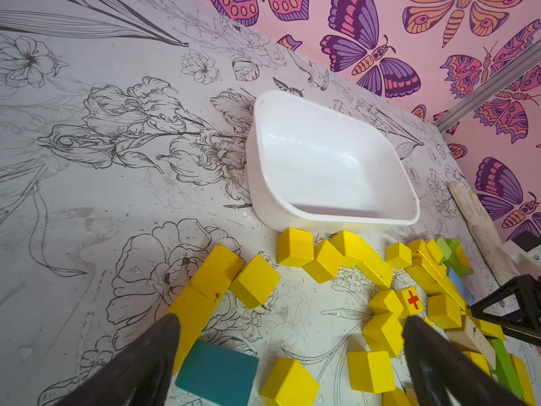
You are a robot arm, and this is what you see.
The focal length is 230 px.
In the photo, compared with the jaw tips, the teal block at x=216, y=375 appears lower.
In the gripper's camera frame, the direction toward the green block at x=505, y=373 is down.
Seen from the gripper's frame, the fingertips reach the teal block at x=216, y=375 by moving 53 mm to the left, 86 mm down and 27 mm forward.
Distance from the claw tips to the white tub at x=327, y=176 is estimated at 274 mm.
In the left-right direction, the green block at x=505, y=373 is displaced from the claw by 286 mm to the right.
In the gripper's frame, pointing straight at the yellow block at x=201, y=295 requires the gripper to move down.
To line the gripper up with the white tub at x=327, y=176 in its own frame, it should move 53 mm to the right and 41 mm down.
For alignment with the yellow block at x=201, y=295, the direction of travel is left.
